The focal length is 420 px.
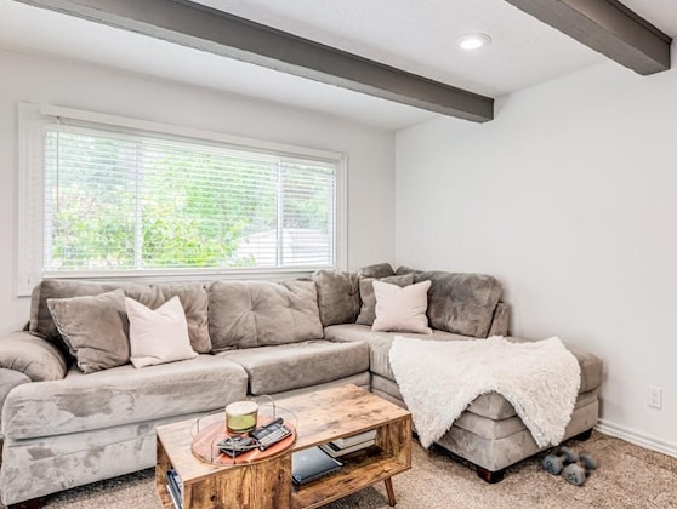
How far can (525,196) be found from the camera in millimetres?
3180

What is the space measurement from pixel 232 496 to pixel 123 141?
2494 millimetres

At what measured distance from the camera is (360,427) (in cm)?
175

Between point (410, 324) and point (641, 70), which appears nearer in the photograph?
point (641, 70)

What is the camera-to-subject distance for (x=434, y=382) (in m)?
2.28

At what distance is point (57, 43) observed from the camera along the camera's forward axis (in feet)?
8.05

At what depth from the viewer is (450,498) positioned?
1954mm

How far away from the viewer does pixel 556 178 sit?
2987 millimetres

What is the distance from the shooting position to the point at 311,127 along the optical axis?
12.5 ft

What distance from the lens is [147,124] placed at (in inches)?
117

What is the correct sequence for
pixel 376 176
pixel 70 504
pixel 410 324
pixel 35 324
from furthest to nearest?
pixel 376 176 → pixel 410 324 → pixel 35 324 → pixel 70 504

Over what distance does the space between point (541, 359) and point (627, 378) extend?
0.76m

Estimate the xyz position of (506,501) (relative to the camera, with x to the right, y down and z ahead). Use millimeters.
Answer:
(768, 1130, 1940)

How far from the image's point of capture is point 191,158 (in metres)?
3.21

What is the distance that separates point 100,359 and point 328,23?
2.18 m

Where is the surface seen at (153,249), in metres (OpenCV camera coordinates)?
(-1.37, -0.04, 3.05)

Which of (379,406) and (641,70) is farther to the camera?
(641,70)

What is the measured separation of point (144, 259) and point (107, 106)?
110 cm

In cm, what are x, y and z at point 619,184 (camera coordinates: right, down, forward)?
(176, -44, 265)

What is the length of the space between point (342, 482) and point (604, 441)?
71.6 inches

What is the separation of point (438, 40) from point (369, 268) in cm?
201

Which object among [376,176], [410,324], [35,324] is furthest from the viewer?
[376,176]

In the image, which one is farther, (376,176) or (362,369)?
(376,176)
